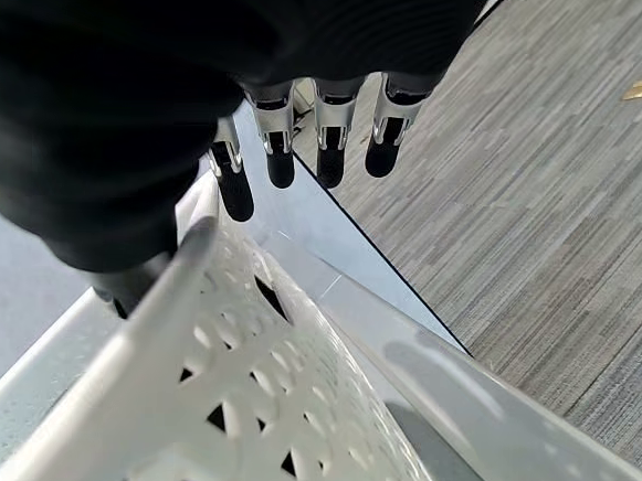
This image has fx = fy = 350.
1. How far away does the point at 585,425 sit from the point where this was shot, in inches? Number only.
31.2
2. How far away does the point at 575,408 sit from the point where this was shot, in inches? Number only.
32.6
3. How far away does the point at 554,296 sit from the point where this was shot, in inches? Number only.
41.9
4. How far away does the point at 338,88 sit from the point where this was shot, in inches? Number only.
5.0
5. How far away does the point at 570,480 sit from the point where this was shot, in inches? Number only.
4.9
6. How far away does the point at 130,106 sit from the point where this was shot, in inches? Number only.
2.2
